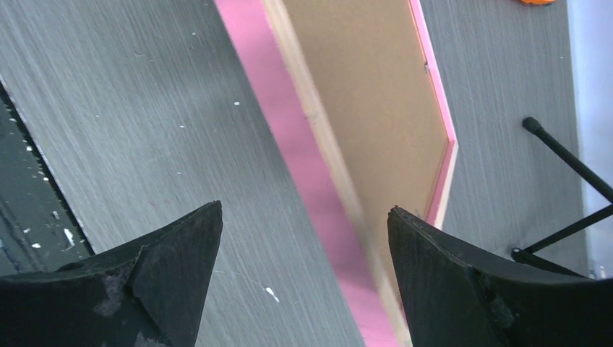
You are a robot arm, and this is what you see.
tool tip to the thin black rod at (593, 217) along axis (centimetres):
12.8
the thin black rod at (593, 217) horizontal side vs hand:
right
